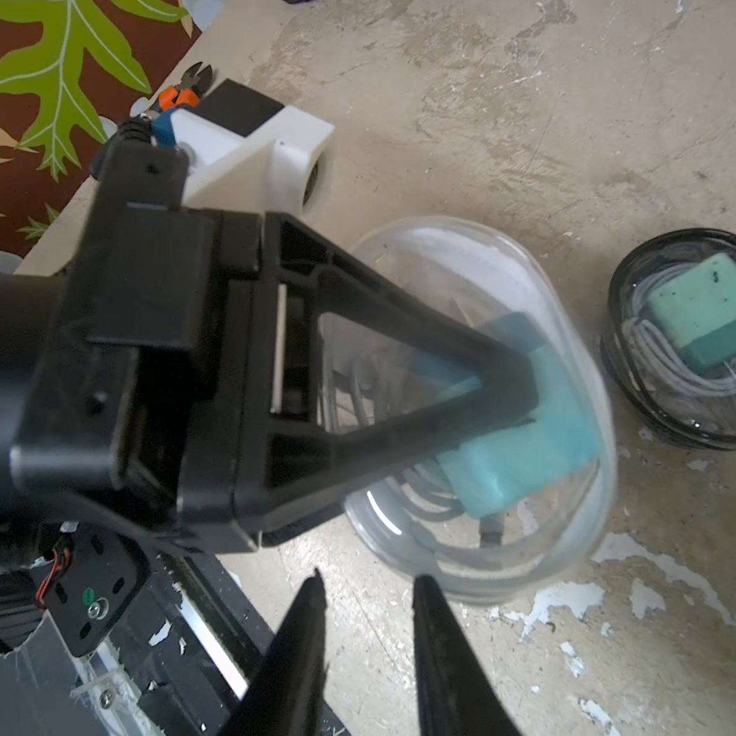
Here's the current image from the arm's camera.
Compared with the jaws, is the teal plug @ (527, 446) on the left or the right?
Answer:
right
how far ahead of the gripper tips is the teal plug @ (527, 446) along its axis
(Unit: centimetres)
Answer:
2.7
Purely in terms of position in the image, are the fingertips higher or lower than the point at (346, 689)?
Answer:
higher
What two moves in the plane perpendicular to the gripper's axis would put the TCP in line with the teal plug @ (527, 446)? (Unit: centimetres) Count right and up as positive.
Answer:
(4.2, 2.1)
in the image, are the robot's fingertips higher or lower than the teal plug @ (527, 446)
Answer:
lower
